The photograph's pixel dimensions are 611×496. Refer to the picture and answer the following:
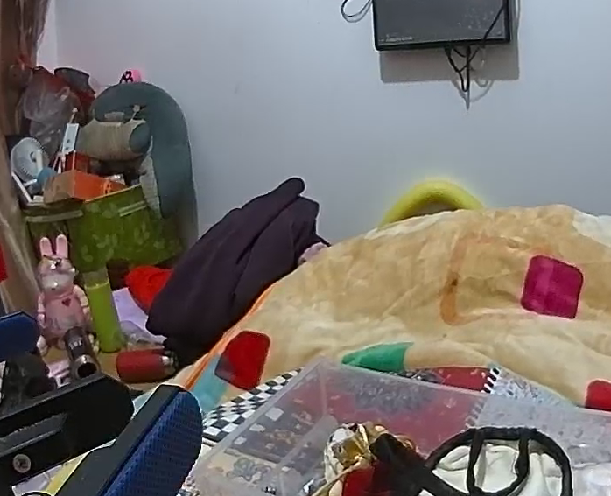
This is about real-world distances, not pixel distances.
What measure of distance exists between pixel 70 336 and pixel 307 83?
1.048 meters

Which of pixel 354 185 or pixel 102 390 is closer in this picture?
pixel 102 390

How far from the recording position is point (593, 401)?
53.3cm

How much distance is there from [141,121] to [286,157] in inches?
21.67

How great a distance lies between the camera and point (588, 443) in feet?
1.080

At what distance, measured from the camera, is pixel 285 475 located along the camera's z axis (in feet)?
1.240

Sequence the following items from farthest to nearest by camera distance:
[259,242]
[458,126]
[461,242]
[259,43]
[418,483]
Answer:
[259,43], [458,126], [259,242], [461,242], [418,483]

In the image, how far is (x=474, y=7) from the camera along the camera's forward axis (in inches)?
51.79

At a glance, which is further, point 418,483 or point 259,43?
point 259,43

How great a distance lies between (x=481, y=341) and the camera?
2.119 ft

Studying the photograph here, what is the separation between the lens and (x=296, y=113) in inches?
68.41

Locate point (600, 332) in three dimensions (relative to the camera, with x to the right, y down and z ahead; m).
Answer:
(0.385, 0.116, 0.635)

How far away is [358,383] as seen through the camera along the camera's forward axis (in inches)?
16.61

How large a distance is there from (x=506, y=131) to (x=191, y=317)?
103.0cm

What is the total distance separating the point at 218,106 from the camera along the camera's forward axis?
1861 millimetres

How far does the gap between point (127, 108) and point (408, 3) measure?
42.56 inches

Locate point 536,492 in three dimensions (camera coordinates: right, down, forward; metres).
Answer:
(0.120, 0.135, 0.255)

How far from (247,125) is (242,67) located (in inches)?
7.86

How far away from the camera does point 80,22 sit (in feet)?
6.743

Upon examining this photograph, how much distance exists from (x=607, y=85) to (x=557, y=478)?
1352mm

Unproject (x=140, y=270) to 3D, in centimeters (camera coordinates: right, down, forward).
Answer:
(-42.7, 5.7, 135.1)

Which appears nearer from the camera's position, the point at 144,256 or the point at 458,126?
the point at 458,126

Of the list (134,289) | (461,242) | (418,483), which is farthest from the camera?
(134,289)
